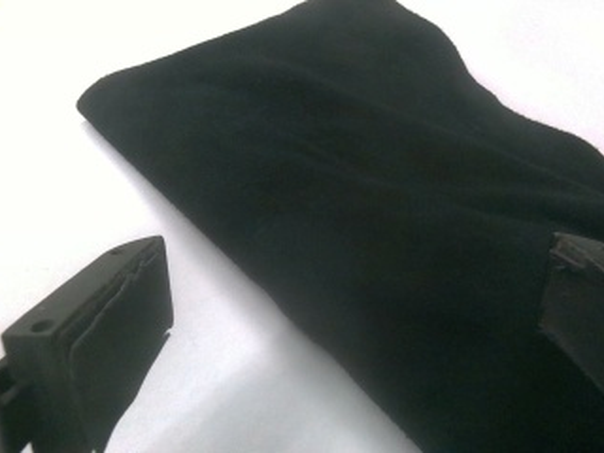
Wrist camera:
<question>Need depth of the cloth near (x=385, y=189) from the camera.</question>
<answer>18.2 cm</answer>
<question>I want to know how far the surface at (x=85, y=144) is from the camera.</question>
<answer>19.9 cm</answer>
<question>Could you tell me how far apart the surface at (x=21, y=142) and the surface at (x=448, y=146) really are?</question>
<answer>20.7 cm</answer>
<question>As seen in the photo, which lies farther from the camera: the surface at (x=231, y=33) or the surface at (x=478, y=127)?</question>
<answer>the surface at (x=231, y=33)</answer>
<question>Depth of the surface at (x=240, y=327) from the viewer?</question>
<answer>14.2 cm</answer>
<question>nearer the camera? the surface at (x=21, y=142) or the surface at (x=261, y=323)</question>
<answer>the surface at (x=261, y=323)</answer>
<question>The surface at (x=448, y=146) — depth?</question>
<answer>19.9 cm</answer>
